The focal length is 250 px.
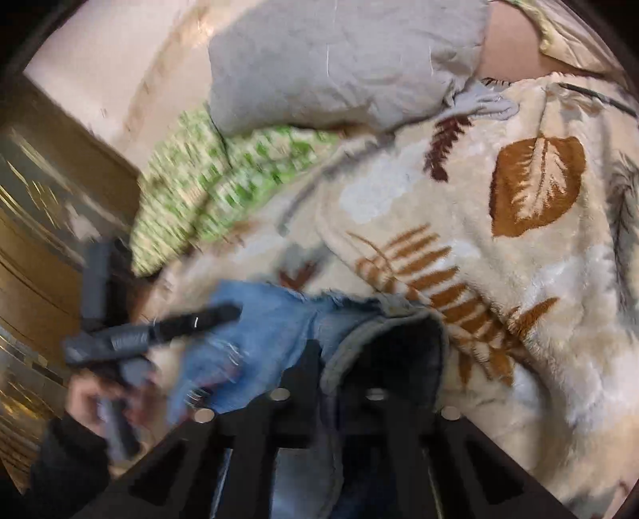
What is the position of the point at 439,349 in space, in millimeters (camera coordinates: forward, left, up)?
(116, -61, -36)

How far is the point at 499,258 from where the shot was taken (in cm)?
13.7

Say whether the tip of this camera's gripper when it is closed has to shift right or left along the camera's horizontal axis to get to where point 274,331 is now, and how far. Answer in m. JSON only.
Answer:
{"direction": "left", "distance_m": 0.030}

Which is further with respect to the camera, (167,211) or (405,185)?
(167,211)

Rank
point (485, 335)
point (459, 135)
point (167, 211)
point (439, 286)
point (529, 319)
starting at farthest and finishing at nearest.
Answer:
point (167, 211) → point (459, 135) → point (439, 286) → point (485, 335) → point (529, 319)

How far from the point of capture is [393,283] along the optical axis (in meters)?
0.19

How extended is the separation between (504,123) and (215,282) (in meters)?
0.46

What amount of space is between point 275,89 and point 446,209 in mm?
322

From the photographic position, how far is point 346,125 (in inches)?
13.44

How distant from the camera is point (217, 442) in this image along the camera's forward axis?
0.06 meters

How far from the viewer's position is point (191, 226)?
471mm

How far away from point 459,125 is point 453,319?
0.783 feet

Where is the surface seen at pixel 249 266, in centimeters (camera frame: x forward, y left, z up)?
(32.5, 10.0, 2.0)

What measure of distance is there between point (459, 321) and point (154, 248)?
26.61 inches

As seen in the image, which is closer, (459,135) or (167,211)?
(459,135)

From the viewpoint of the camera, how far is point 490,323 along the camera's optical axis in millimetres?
124

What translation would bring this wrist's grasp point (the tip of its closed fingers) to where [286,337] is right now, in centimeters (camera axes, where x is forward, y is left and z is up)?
(0.6, 2.2, 0.5)

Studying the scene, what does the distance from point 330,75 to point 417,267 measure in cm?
27.7

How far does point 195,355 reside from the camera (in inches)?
6.64

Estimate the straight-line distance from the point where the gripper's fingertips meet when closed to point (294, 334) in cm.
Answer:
1.8

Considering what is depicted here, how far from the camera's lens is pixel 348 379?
0.09 metres

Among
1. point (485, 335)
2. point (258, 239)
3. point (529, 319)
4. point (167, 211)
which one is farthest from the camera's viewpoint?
point (167, 211)

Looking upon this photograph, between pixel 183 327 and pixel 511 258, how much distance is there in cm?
23.4

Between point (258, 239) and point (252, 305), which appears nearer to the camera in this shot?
point (252, 305)

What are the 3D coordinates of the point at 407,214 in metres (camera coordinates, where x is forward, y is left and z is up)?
(0.212, -0.078, 0.062)

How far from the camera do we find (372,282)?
19.9 cm

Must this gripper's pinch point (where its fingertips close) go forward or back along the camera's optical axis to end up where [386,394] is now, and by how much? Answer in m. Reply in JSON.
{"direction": "back", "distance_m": 0.048}
